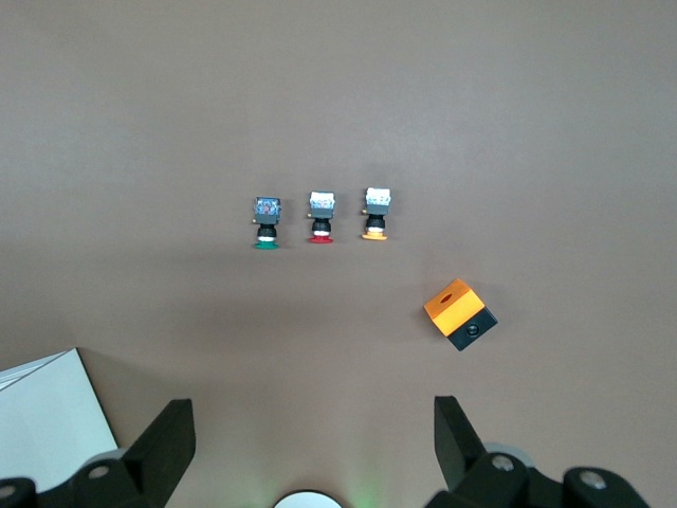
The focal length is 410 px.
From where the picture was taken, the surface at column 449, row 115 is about 24.1 inches away.
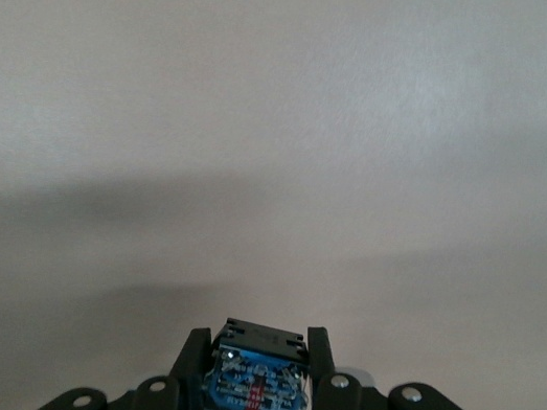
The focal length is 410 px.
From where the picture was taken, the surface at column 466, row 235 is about 10.7 inches away.
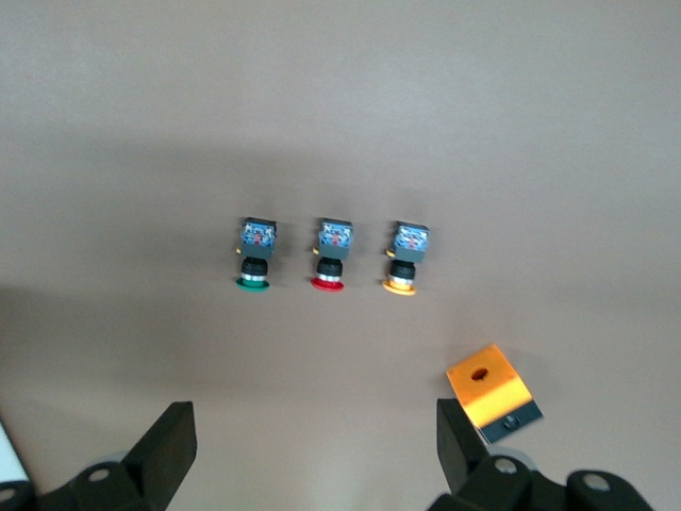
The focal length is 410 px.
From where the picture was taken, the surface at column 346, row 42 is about 16.2 inches away.
